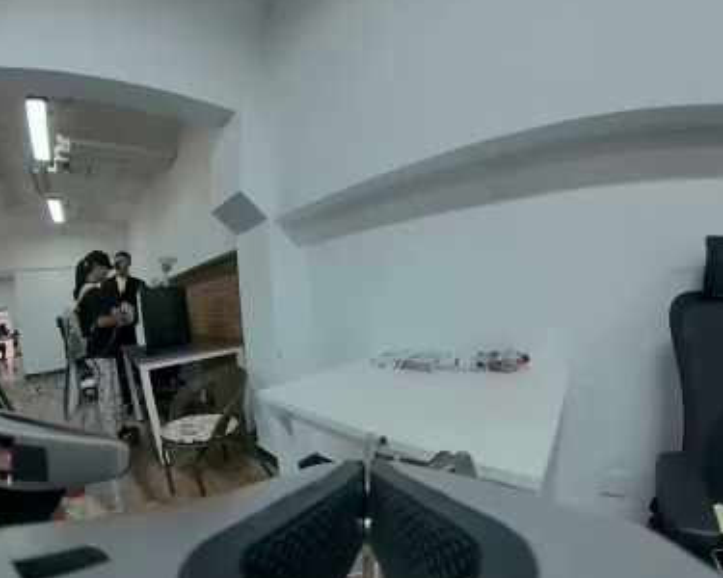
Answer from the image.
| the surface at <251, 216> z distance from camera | 1.6 m |
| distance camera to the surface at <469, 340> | 1.0 m |
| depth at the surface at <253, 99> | 1.5 m |
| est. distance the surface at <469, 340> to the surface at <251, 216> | 1.3 m |
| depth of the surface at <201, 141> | 2.5 m |
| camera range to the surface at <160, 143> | 3.1 m |
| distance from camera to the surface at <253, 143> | 1.5 m |
